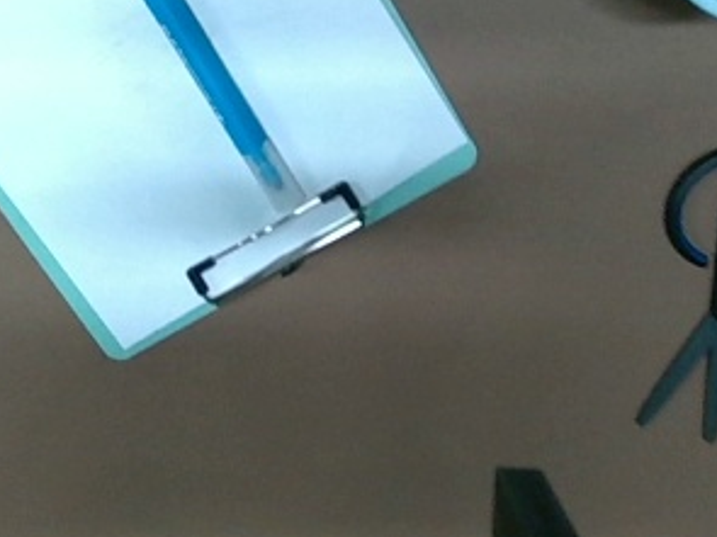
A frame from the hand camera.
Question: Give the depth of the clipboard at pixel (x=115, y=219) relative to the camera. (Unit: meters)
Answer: 0.472 m

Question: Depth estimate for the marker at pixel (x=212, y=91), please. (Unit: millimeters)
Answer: 435 mm

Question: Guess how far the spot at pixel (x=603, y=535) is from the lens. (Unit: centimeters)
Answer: 55.9 cm

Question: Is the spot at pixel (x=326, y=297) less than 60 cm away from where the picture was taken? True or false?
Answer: True

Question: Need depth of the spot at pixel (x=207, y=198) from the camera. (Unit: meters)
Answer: 0.470 m

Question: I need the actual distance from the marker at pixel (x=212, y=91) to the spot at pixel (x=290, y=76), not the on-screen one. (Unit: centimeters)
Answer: 3.9 cm

